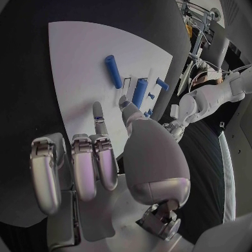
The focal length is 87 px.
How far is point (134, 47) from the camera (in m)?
0.139
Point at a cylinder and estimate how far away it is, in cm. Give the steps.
Pixel: (113, 71)
Edge pixels: (108, 56), (118, 88)
Span in pixels = √((118 − 108)² + (88 − 56)²) = 34 px
Physical span ≈ 5.0 cm
Distance from the camera = focal length × physical span ÷ span in pixels = 87 × 5.0 ÷ 34 = 12.8 cm
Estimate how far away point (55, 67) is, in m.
0.074
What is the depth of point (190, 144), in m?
1.207
